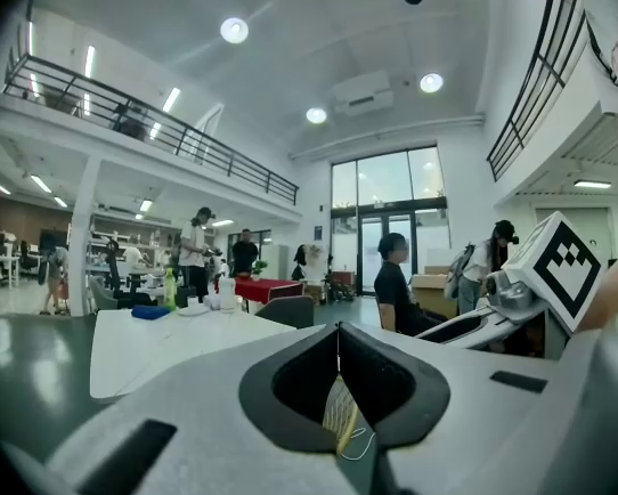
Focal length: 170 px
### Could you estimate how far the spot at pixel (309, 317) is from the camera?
1.11 m

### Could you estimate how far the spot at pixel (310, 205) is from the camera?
5.71 m

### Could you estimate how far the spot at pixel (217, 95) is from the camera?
3.35 m

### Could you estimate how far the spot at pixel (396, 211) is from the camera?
4.44 m

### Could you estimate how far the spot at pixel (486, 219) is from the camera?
2.89 m

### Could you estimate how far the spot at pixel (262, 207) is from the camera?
4.71 m

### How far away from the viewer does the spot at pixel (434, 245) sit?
3.82 m

